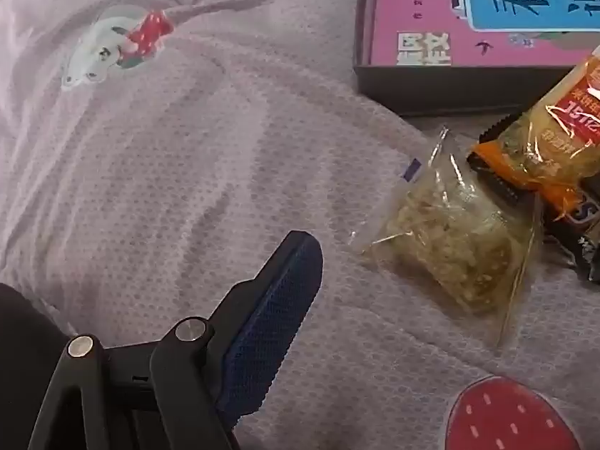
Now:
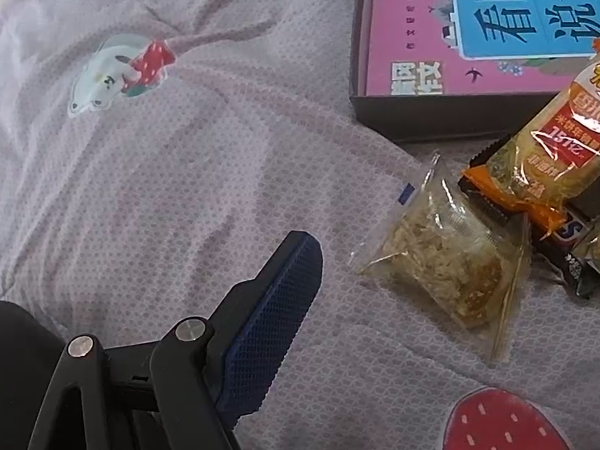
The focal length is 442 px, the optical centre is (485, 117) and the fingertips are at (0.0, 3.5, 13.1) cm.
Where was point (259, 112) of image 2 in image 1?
[257, 83]
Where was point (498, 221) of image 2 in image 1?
[508, 201]
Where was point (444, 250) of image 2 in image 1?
[451, 231]
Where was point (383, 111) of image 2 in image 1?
[388, 82]
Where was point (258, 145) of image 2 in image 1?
[256, 118]
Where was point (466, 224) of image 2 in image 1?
[476, 203]
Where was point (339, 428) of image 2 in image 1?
[337, 417]
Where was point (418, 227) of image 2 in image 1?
[424, 205]
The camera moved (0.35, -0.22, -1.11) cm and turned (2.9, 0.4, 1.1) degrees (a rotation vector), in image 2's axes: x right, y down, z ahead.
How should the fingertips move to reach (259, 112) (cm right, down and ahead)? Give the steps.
Match in image 1: (257, 83)
Lens distortion: too large to triangulate
Depth ~ 21.9 cm
Right of the camera ~ -12.3 cm
Down from the camera ~ -0.3 cm
Offset = (right, down, depth) - fingertips = (-12.3, -0.3, 21.9) - (0.0, 3.5, 13.1) = (-12.3, -3.8, 8.8) cm
Between the fingers? no
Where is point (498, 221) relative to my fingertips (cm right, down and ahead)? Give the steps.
Match in image 1: (508, 201)
Lens distortion: small
Without the rotation = (508, 201) rotated by (-2.9, -0.4, -1.1) degrees = (507, 224)
Shift in x = 507 - 498 = 9 px, too small to triangulate
Depth ~ 18.5 cm
Right of the camera = (x - centre x) * depth / focal length = (498 - 485) * 18.5 / 442 = 0.5 cm
Down from the camera = (y - centre y) * depth / focal length = (221 - 117) * 18.5 / 442 = 4.4 cm
Offset = (right, down, depth) - fingertips = (0.5, 4.4, 18.5) - (0.0, 3.5, 13.1) = (0.5, 0.9, 5.4) cm
Between the fingers? no
